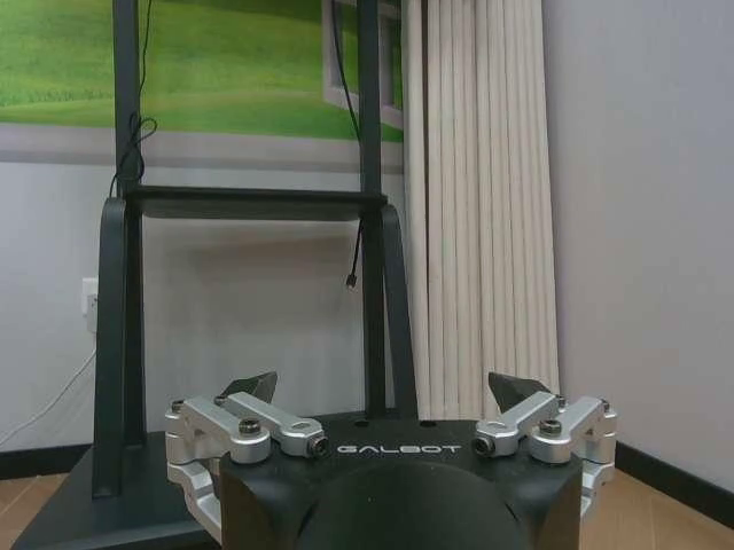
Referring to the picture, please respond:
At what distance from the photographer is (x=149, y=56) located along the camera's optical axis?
1019 millimetres

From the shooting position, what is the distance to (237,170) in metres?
1.070

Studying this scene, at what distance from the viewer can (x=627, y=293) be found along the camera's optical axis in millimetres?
938

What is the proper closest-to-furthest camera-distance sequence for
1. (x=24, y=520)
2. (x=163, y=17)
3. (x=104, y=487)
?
(x=104, y=487) < (x=24, y=520) < (x=163, y=17)

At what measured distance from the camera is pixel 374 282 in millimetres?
1034

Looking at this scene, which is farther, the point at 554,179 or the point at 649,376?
the point at 554,179

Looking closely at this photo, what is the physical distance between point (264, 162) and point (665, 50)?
2.814 feet

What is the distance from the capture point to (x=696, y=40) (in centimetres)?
78.2

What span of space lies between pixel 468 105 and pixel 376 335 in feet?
1.915

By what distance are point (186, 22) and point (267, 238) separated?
537 mm

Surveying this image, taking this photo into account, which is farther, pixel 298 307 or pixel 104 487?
pixel 298 307

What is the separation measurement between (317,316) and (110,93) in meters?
0.696

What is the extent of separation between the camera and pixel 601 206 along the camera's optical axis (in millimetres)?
993

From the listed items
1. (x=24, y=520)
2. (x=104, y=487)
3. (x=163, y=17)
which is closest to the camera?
(x=104, y=487)

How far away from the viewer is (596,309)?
3.347ft

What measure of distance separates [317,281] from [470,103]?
1.855ft

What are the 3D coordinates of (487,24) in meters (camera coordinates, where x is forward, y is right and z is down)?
(1.065, 0.304, -0.609)

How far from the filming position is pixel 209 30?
1.048 metres

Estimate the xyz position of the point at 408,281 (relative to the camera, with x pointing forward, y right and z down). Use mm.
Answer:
(1069, 113, 7)

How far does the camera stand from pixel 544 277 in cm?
110.0

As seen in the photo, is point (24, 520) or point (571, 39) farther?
point (571, 39)

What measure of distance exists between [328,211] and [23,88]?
71.2 cm

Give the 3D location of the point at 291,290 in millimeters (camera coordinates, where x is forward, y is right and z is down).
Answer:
(1105, -171, 30)
